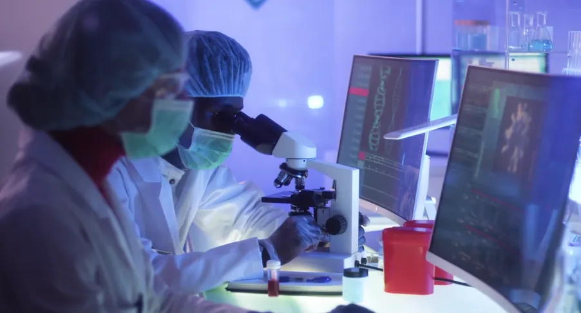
Prompt: Quick check: width of the microscope? I need it in m.
Response: Roughly 0.18 meters

Prompt: Does the blue surgical cap seen at 216,66 have a width larger than 0.4 meters?
Response: No

Prompt: How far does the blue surgical cap seen at 216,66 lie from the point of view of this shot? I need it in m.
Response: Roughly 2.26 meters

Prompt: What depth does the camera see the computer monitor seen at 380,116 at? I need it in m.
Response: Roughly 2.27 meters

